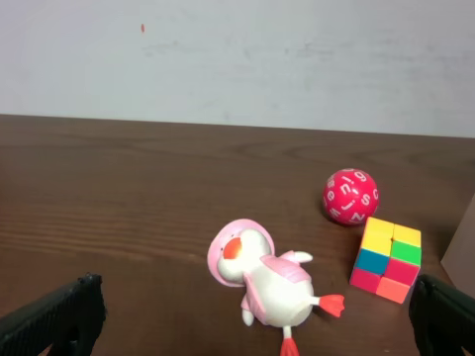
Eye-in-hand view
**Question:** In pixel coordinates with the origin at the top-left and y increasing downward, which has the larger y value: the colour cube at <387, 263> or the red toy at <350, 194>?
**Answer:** the colour cube

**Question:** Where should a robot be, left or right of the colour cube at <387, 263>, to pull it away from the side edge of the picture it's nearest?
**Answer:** left

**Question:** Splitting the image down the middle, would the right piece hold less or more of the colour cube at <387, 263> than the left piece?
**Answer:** more

